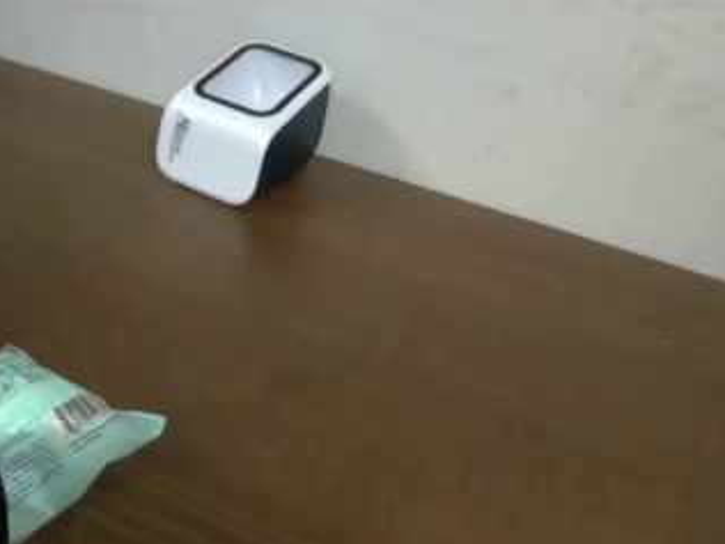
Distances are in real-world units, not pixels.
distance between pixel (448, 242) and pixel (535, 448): 21.5 cm
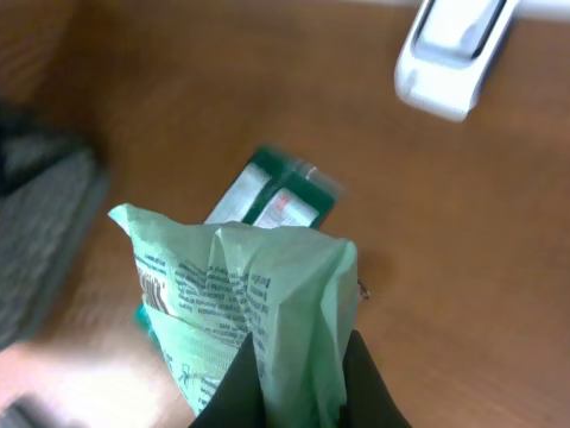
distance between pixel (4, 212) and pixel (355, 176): 47.5 cm
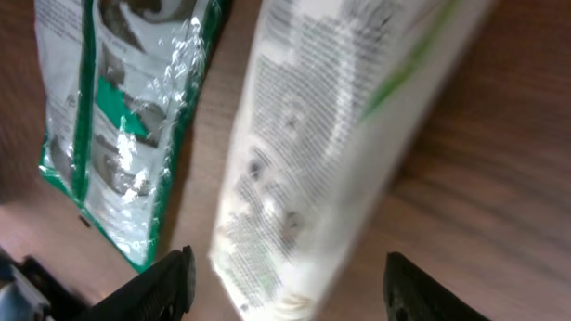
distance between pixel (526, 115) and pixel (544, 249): 4.4 cm
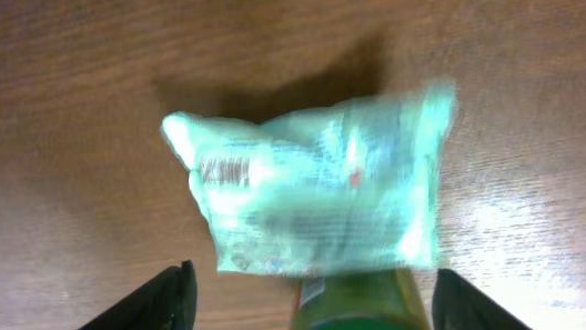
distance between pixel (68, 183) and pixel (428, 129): 19.6 cm
